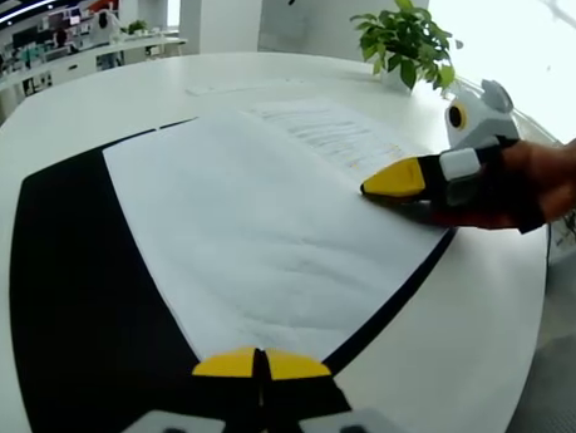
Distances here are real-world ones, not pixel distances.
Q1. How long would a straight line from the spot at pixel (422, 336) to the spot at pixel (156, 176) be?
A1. Around 244 millimetres.

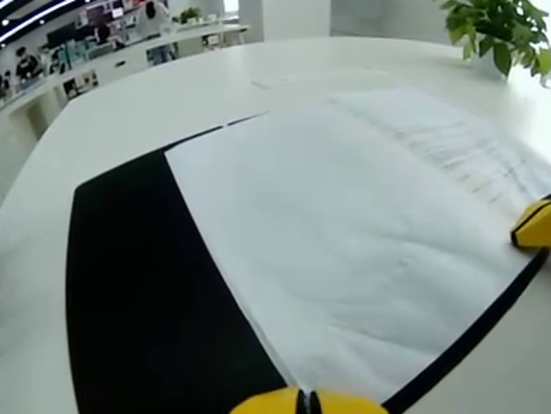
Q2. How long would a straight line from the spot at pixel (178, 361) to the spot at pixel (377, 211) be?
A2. Around 154 millimetres.

